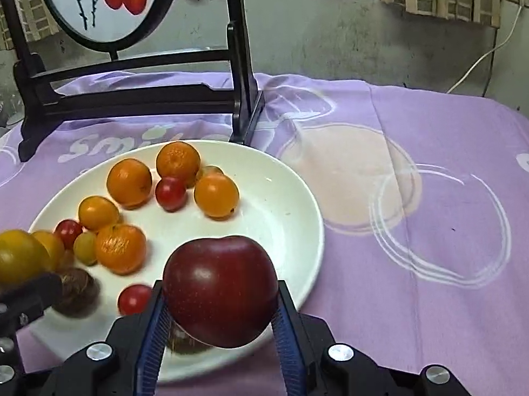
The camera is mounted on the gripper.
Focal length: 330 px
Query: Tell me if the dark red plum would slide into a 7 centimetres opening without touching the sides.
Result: yes
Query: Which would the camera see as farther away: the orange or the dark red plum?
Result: It would be the orange.
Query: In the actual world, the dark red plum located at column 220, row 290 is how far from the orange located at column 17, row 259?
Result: Around 11.1 centimetres.
